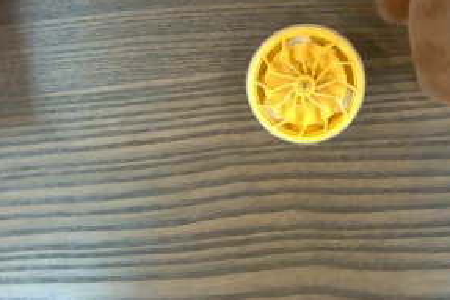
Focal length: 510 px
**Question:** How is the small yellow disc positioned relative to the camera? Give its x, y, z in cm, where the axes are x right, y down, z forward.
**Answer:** (2.8, -4.1, 21.9)

